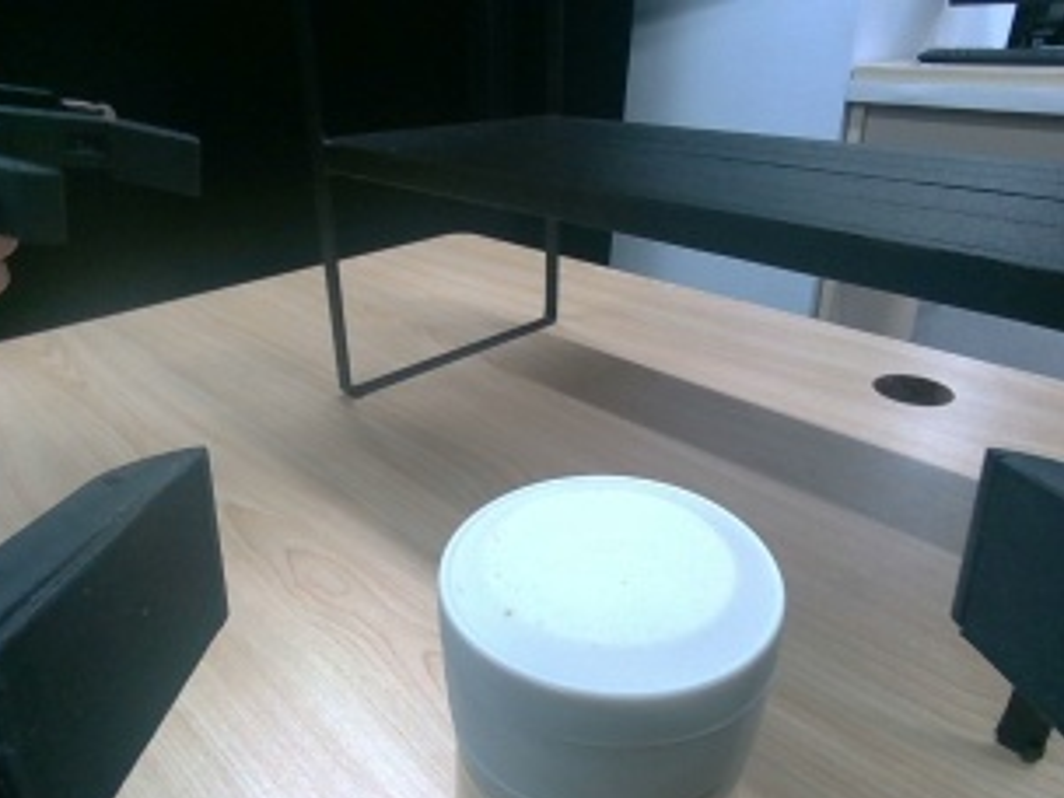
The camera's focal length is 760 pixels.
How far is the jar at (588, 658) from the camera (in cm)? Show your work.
True span ~ 4.9 cm
Edges: (446, 658), (775, 658)
Span in pixels = 775 - 446 = 329 px
Depth = focal length * true span / span in pixels = 760 * 4.9 / 329 = 11.3 cm
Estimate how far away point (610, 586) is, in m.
0.120
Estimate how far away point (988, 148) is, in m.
1.382
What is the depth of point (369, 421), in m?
0.516
